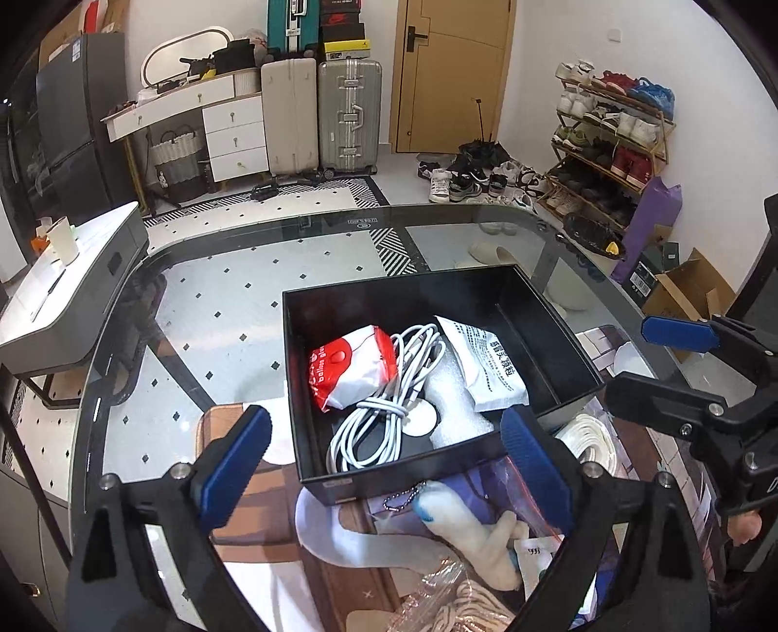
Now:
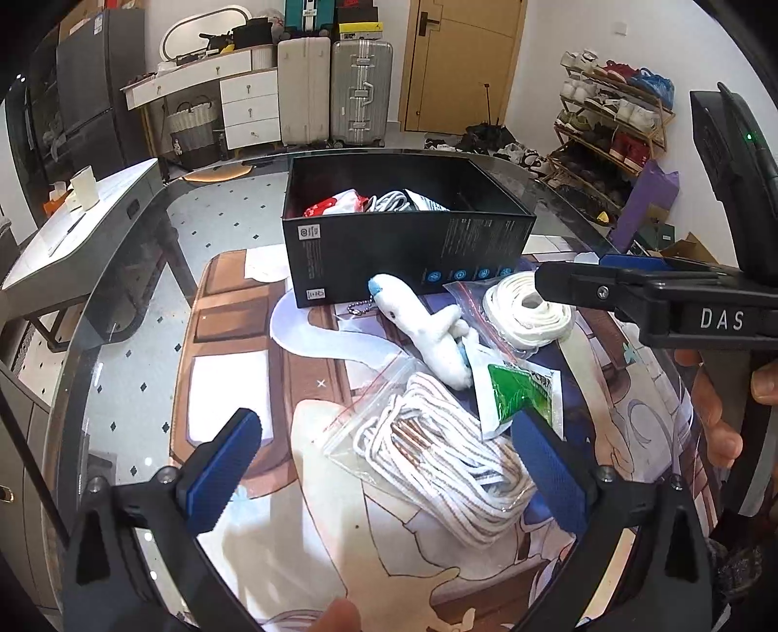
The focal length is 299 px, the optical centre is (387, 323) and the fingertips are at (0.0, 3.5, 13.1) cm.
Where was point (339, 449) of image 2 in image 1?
out of view
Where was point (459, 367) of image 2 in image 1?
[511, 578]
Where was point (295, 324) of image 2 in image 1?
[326, 528]
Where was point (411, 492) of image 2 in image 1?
out of view
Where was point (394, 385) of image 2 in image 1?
[444, 594]
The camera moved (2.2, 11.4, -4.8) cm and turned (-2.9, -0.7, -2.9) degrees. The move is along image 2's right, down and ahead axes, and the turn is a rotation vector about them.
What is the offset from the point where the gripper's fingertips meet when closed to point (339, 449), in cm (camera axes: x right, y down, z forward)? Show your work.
Same point in image 1: out of view, so can't triangulate
Estimated depth: about 14.8 cm
Right of the camera: about -2.5 cm
Down from the camera: about 6.8 cm
Offset = (right, down, depth) - fingertips = (-2.5, 6.8, 14.8) - (0.0, 3.5, 13.1) = (-2.5, 3.3, 1.7) cm
Between the fingers? no
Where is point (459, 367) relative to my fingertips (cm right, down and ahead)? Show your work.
Same point in image 1: (511, 578)
Lens distortion: too large to triangulate
Estimated depth: about 16.0 cm
Right of the camera: about 4.0 cm
Down from the camera: about 2.5 cm
Offset = (right, down, depth) - fingertips = (4.0, 2.5, 16.0) - (0.0, 3.5, 13.1) = (4.0, -1.0, 2.9) cm
Between the fingers? no
